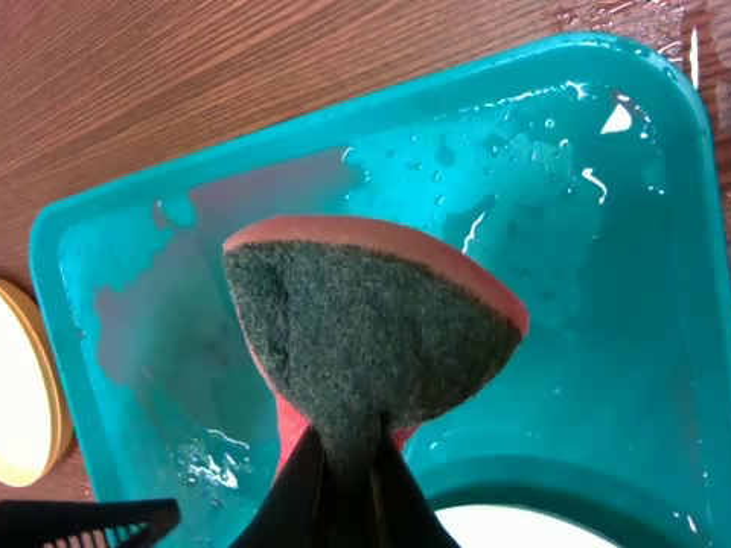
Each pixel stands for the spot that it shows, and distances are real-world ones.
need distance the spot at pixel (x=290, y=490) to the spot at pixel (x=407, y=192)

18.1cm.

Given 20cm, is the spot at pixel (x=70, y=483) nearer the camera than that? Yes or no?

No.

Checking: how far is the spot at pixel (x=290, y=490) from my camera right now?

6.9cm.

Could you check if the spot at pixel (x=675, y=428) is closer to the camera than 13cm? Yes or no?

No.

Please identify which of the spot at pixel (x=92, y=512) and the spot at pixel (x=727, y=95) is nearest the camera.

The spot at pixel (x=727, y=95).

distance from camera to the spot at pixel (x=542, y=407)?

22.7cm.

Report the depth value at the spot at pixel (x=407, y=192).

23.4cm.

